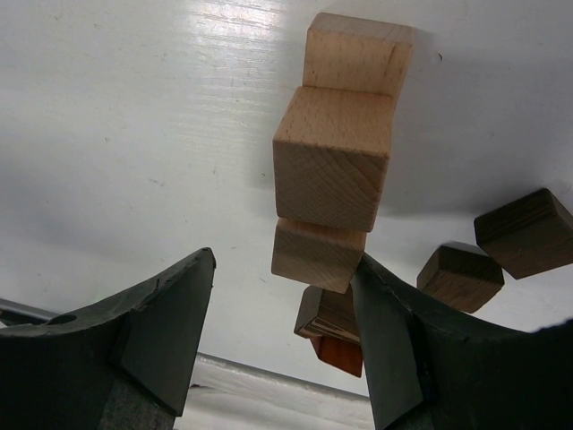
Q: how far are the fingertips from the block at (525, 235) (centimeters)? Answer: 9.6
